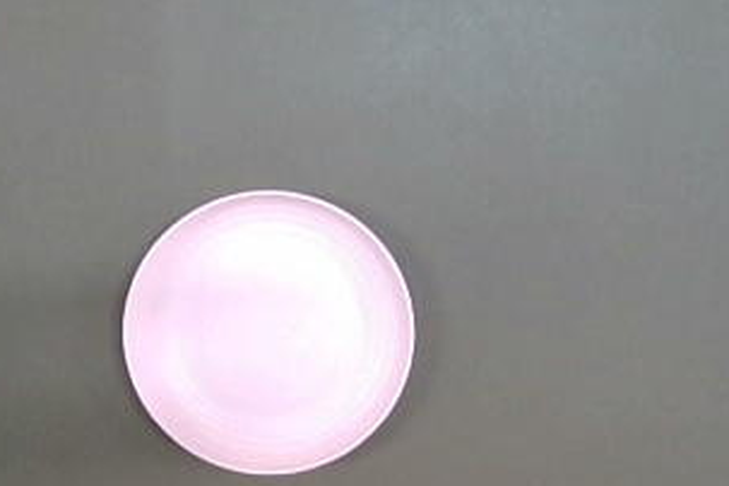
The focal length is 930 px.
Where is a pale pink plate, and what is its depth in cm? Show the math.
Pixel: (270, 306)
Endpoints: (167, 231), (370, 434)
Size in the image = sqrt((370 - 167)^2 + (434 - 231)^2) = 287 px
Real size ≈ 19.7 cm
Distance = focal length * real size / size in the image = 930 * 19.7 / 287 = 63.8 cm
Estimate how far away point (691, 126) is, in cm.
65.1
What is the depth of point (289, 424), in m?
0.66
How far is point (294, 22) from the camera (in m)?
0.63
